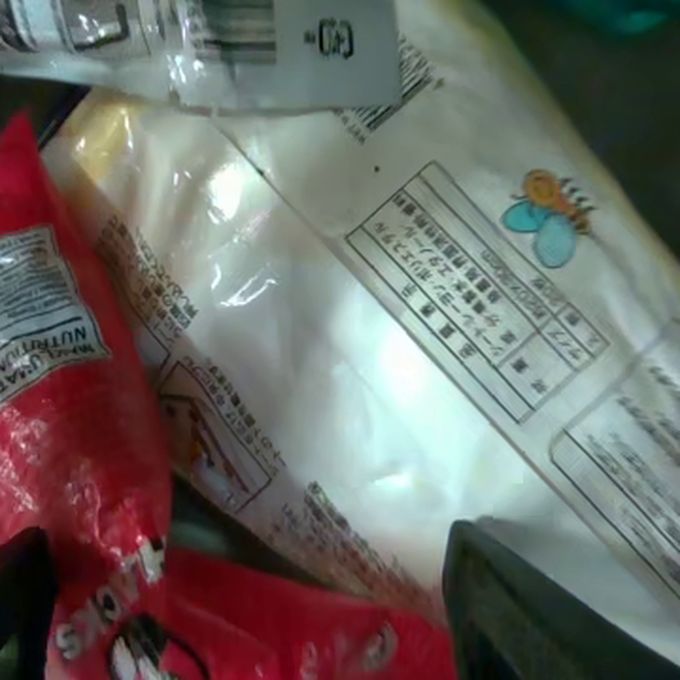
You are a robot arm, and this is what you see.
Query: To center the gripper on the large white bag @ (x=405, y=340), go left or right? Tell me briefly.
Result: Confirmed: right.
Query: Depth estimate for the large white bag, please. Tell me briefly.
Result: Close to 102 millimetres.
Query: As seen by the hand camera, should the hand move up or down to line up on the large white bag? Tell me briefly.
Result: Up in the wrist-cam view.
